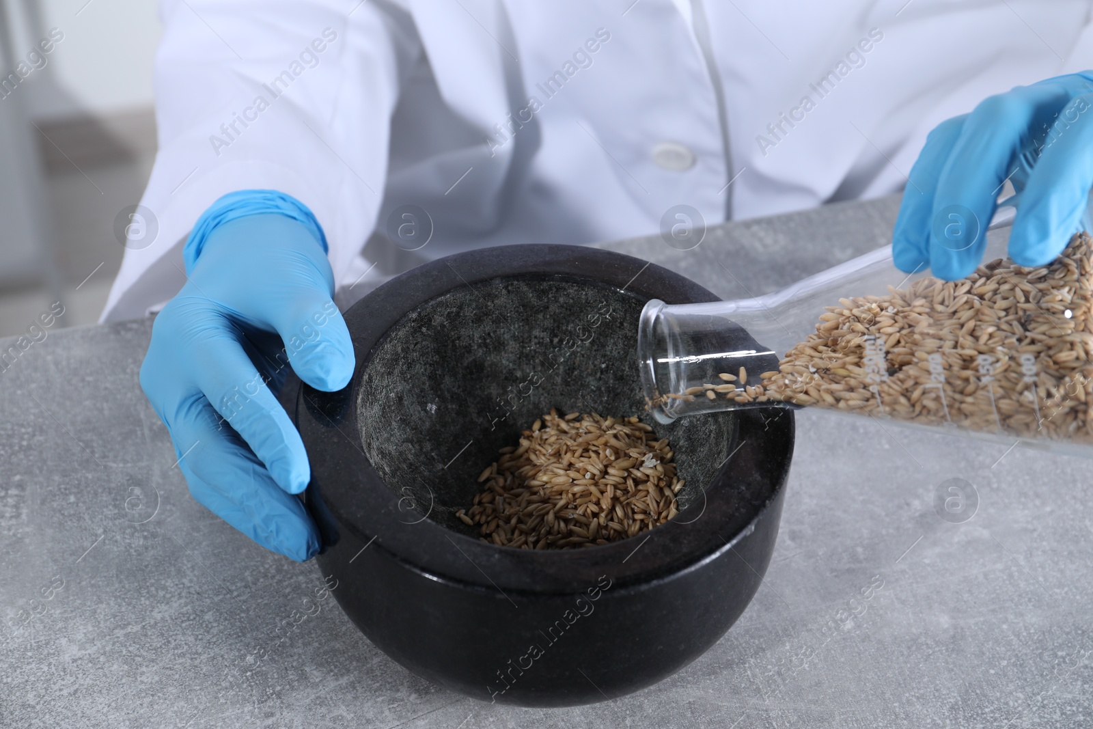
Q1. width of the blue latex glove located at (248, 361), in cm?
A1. Around 8.6 cm, I'd say.

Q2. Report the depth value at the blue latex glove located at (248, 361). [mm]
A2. That's 484 mm.

